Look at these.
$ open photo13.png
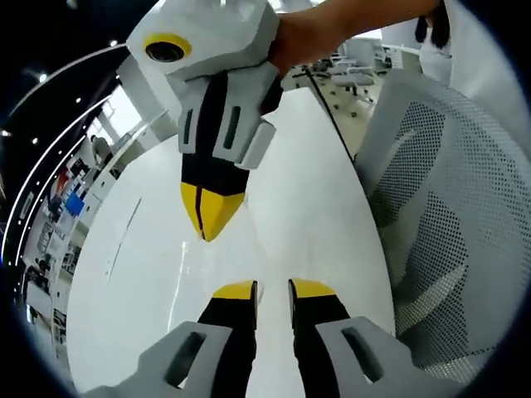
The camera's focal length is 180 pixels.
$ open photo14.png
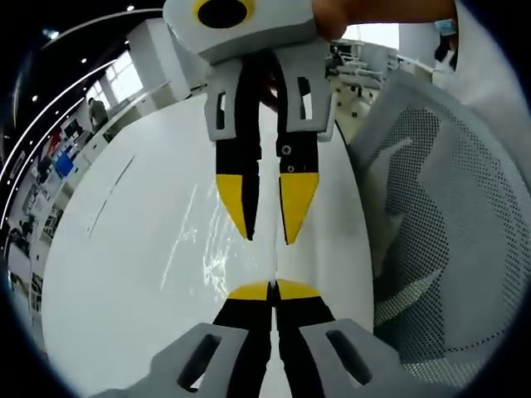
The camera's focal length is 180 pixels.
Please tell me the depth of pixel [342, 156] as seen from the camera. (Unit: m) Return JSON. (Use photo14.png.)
{"value_m": 0.265}
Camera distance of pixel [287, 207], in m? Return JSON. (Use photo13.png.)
{"value_m": 0.252}
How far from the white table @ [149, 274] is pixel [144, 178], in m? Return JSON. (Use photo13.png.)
{"value_m": 0.464}
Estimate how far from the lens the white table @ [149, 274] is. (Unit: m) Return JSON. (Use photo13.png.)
{"value_m": 0.251}
